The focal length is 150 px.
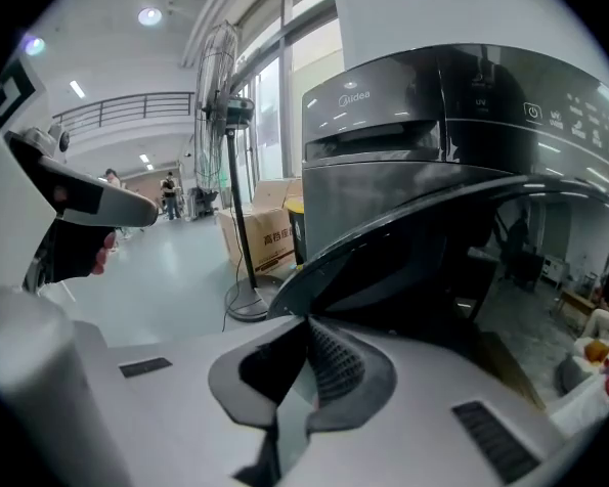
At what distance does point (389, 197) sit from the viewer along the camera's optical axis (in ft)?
0.516

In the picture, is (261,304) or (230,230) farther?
(230,230)

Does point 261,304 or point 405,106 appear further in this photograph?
point 261,304

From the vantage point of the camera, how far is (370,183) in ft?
0.556

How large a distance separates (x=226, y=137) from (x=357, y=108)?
729 mm

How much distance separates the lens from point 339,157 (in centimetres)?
18.9

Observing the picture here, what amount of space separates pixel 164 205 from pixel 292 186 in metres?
5.012

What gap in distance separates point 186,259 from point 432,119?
2.103 m

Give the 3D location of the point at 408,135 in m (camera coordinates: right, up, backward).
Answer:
(0.106, 0.109, -0.118)

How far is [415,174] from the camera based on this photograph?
0.128 m

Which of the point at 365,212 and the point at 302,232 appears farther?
the point at 302,232

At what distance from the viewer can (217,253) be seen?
5.338 ft

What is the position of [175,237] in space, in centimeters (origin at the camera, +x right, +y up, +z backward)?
(-227.3, 8.1, -227.7)

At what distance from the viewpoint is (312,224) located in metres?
0.274

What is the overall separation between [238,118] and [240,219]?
0.505m

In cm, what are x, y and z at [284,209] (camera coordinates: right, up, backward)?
(-16.7, 27.8, -122.8)

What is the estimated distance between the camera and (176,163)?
3479 mm

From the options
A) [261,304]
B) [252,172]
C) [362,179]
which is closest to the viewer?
[362,179]

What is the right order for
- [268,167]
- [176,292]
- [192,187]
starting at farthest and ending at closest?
1. [192,187]
2. [268,167]
3. [176,292]

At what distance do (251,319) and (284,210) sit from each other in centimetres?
83.1

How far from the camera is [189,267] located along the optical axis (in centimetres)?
139.2

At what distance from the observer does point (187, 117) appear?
9.213 ft
